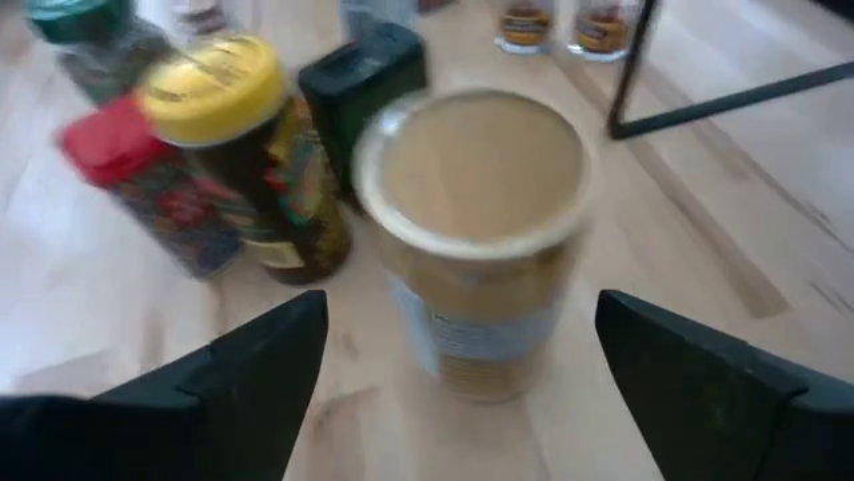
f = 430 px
<question>Suppose the image were accidentally flipped horizontally. Would the black frame post seen at [633, 67] then show up to the left or right of the yellow-lidded jar seen at [235, 147]? Format: JSON</question>
<answer>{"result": "left"}</answer>
<question>With x increasing rightward, is the step dx from the yellow-lidded jar seen at [235, 147] to the image centre positive? Format: JSON</question>
<answer>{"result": "yes"}</answer>
<question>After a top-bottom mirror of this image, would the part of the red box seen at [147, 174] sit in the left or right half? Format: JSON</question>
<answer>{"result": "left"}</answer>
<question>Which direction in the picture, right or left, would the black frame post seen at [633, 67] travel if it were pushed directly toward the gripper? Format: JSON</question>
<answer>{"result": "left"}</answer>
